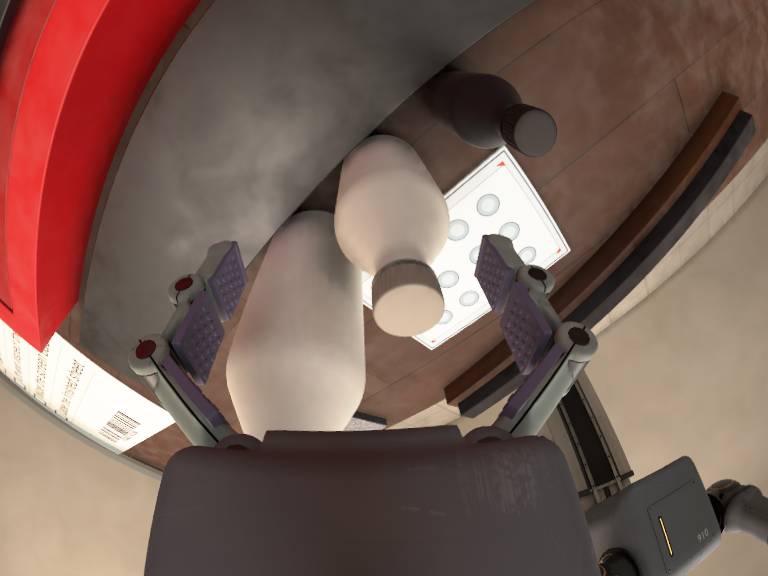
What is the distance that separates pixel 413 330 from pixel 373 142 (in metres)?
0.16

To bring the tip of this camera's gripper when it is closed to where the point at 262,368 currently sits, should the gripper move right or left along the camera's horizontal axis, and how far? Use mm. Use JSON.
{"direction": "left", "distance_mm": 52}

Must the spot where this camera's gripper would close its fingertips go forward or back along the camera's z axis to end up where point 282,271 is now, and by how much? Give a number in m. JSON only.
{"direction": "forward", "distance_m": 0.070}

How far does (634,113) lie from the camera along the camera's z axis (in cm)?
22.8

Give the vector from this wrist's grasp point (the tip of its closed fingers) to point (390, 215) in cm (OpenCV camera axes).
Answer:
(1.4, -2.1, 1.5)

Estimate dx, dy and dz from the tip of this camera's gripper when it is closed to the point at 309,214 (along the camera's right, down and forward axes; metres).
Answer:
(-0.056, -0.051, 0.136)

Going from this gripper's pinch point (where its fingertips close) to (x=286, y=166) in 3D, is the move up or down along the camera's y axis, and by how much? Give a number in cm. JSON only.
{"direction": "up", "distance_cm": 8.4}

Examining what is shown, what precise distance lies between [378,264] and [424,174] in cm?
6.8

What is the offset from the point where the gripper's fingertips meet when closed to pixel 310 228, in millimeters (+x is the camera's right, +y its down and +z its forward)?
(-50, -35, 116)

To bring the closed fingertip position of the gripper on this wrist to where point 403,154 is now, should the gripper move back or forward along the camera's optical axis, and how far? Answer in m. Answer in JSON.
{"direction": "forward", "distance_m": 0.059}

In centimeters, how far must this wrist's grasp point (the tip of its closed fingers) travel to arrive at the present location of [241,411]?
10.5

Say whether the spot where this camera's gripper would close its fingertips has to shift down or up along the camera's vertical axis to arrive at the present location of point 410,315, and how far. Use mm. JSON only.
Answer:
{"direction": "down", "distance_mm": 25}

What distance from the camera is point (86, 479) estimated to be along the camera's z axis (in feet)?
3.36

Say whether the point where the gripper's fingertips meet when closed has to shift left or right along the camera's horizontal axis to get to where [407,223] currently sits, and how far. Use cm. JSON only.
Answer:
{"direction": "right", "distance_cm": 2.2}

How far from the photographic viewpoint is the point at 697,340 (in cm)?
112.1

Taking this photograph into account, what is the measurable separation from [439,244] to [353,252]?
4.7 centimetres

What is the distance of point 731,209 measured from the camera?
3.652 ft

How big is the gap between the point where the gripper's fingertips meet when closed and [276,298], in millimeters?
75

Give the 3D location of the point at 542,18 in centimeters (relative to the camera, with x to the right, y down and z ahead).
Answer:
(13.5, -22.9, 18.0)

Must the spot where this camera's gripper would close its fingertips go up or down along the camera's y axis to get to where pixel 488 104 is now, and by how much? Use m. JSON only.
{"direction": "up", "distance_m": 0.085}
